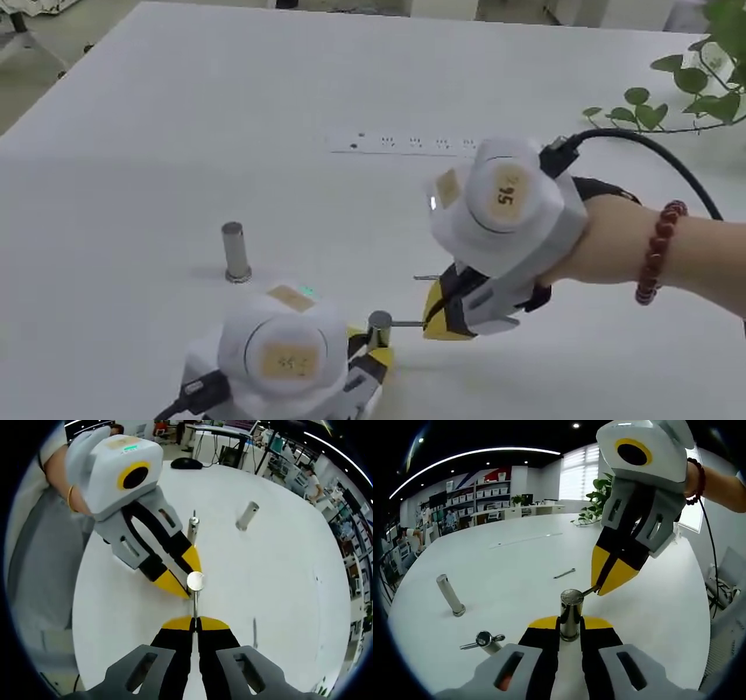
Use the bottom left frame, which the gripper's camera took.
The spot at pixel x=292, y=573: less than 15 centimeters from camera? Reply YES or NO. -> NO
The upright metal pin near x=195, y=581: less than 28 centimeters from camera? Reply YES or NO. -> YES
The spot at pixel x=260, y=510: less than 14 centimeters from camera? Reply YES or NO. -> NO
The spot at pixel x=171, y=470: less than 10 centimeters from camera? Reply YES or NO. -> NO
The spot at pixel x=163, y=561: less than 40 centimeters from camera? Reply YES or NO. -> YES
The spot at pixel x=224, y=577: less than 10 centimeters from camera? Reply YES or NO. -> NO
